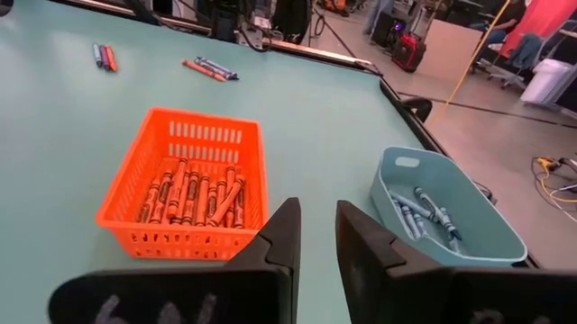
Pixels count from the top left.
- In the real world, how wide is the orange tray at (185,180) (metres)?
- About 0.112 metres, judging by the image.
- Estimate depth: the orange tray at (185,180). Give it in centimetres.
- Close to 28.9 centimetres.
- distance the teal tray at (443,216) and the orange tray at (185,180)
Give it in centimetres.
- That's roughly 28.6 centimetres.
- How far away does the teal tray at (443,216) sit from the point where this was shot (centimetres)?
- 33.4 centimetres or so.
